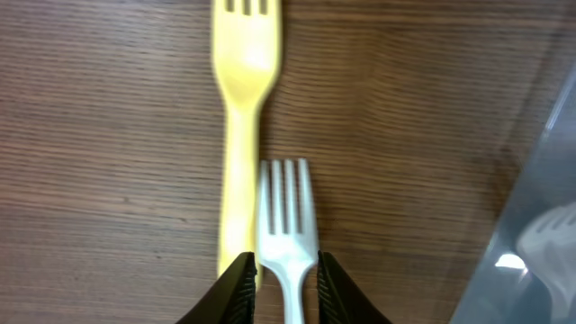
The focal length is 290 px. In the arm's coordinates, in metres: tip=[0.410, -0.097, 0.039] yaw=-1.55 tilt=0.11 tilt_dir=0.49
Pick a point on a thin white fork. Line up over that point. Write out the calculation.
Thin white fork: pixel (286, 242)
Where the gripper would land: (290, 208)
Gap right in the picture ≈ -0.002 m
Gap up in the picture ≈ -0.014 m
Picture right, in the arm's axes = (cos(yaw), sin(yaw)) = (cos(-1.55), sin(-1.55)) = (0.021, -1.000)
Picture up, in the arm's axes = (-sin(yaw), cos(yaw)) = (1.000, 0.021)
Move = gap right × picture right + gap up × picture up = -0.002 × (0.021, -1.000) + (-0.014) × (1.000, 0.021) = (-0.014, 0.002) m
New position = tip + move = (0.410, -0.097) + (-0.014, 0.002) = (0.396, -0.095) m
Distance to move = √((-0.014)² + 0.002²) = 0.014 m
Lined up to begin with (within 0.02 m)? 0.014 < 0.02, so yes
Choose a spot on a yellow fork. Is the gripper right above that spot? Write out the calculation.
Yellow fork: pixel (247, 19)
Where the gripper would land: (290, 208)
Gap right in the picture ≈ -0.017 m
Gap up in the picture ≈ 0.076 m
Picture right, in the arm's axes = (cos(yaw), sin(yaw)) = (cos(-1.55), sin(-1.55)) = (0.021, -1.000)
Picture up, in the arm's axes = (-sin(yaw), cos(yaw)) = (1.000, 0.021)
Move = gap right × picture right + gap up × picture up = -0.017 × (0.021, -1.000) + 0.076 × (1.000, 0.021) = (0.076, 0.019) m
New position = tip + move = (0.410, -0.097) + (0.076, 0.019) = (0.486, -0.078) m
Distance to move = √(0.076² + 0.019²) = 0.078 m
Lined up (within 0.02 m)? 0.078 ≥ 0.02, so no
